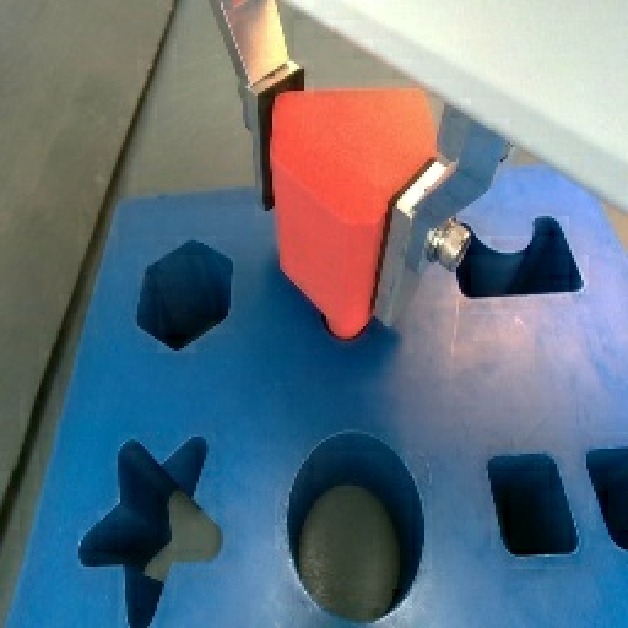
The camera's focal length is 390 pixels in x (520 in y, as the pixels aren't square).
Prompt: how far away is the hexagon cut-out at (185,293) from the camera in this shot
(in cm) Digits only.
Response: 18.9

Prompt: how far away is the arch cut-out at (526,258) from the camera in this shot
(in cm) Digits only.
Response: 17.4

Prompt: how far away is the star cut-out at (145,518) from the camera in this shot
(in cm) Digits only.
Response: 14.6

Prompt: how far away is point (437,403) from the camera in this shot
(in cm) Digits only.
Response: 13.8

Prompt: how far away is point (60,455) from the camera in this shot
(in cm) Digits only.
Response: 13.7

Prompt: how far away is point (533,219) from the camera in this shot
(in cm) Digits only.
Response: 17.2

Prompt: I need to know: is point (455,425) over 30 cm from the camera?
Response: No.

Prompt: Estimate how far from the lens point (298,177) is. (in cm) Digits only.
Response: 12.1

